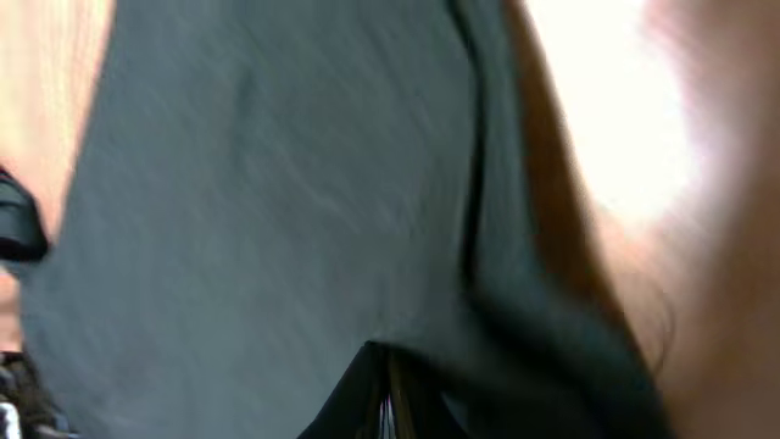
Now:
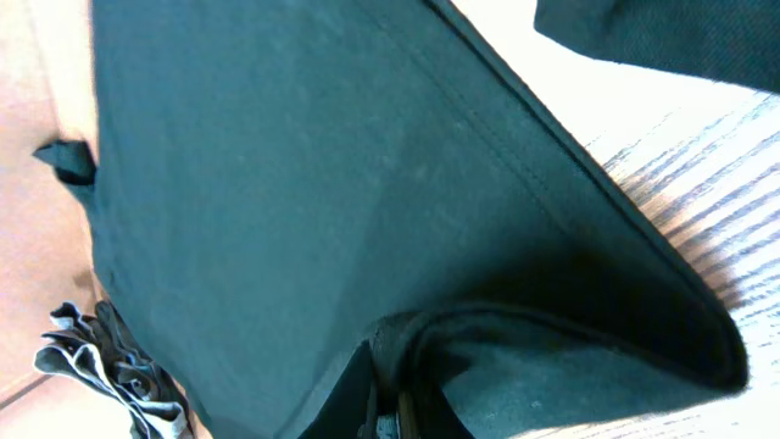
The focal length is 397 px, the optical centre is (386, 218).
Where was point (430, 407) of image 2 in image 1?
on the gripper
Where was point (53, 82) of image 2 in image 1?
out of view
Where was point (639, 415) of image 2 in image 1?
out of view
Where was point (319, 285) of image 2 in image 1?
out of view
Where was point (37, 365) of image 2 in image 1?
out of view
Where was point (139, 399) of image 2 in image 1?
out of view
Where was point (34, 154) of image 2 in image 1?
out of view
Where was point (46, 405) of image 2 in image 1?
out of view
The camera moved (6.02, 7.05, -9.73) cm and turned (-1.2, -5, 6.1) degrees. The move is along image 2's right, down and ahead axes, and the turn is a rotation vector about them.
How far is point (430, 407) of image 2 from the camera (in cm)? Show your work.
Same point in image 1: it moves with the camera, so can't triangulate
Depth ≈ 6.2 cm
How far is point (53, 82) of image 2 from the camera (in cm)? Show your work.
Same point in image 1: out of view, so can't triangulate
Depth ≈ 40.5 cm
